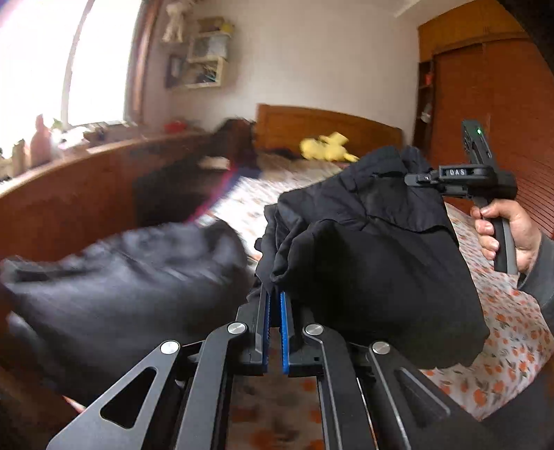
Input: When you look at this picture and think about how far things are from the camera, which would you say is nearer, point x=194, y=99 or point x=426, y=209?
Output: Point x=426, y=209
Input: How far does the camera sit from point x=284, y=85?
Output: 175.6 cm
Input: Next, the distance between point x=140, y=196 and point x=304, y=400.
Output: 113.7 cm
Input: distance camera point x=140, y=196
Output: 96.3 cm
